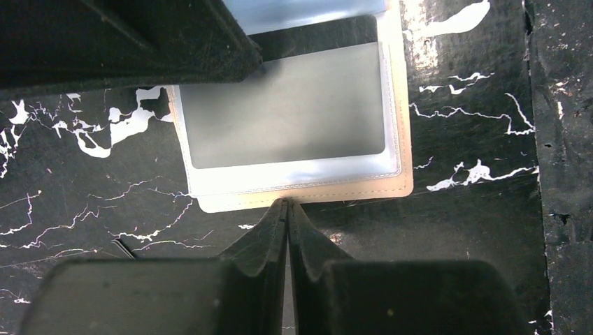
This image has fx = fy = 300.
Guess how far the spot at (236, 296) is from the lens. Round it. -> About 4 centimetres
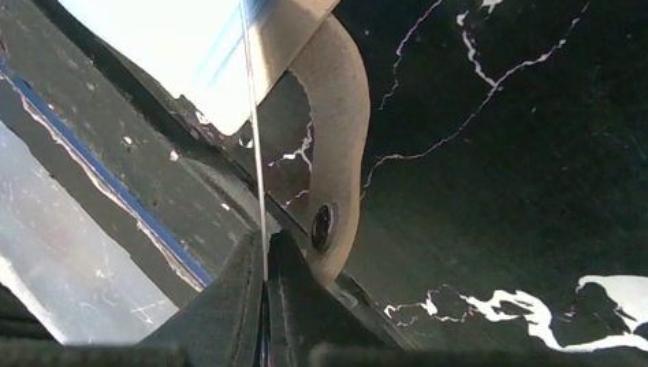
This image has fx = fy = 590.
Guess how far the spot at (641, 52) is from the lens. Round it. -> About 10 centimetres
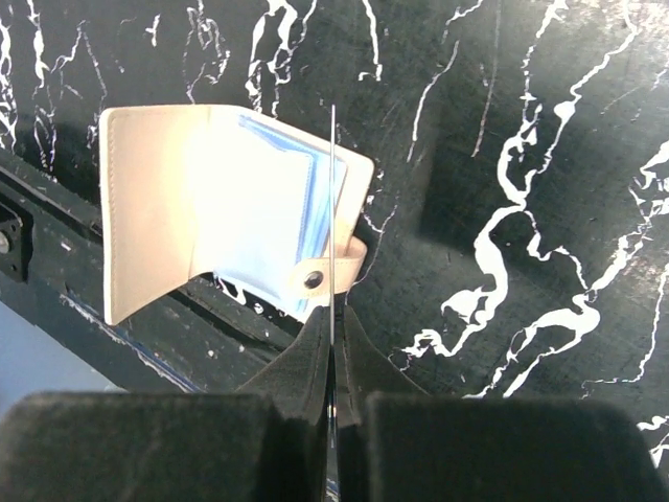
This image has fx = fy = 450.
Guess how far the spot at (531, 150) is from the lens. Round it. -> About 19 centimetres
